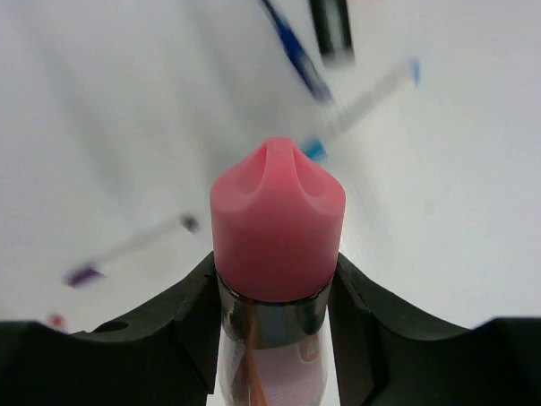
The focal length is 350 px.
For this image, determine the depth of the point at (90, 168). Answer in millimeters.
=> Roughly 298mm.
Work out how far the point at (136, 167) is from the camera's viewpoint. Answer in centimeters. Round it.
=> Roughly 30cm.
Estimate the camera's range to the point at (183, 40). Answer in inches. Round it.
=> Roughly 11in.
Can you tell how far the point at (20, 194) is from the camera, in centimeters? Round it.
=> Roughly 30cm.
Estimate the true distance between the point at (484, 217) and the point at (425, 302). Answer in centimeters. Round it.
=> Roughly 9cm.
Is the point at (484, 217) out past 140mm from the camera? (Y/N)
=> Y.
